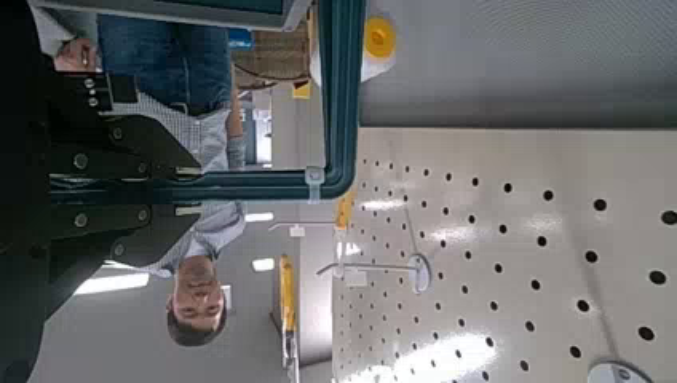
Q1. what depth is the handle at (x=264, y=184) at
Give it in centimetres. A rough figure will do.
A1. 13 centimetres

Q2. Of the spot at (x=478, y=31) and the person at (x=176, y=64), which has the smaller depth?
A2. The spot at (x=478, y=31)

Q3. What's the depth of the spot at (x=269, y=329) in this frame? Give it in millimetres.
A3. 3361 millimetres

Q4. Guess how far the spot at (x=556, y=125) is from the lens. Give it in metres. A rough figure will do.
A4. 0.23 metres

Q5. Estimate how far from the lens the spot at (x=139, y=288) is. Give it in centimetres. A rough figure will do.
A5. 323 centimetres

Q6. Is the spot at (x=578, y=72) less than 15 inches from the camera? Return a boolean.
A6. True

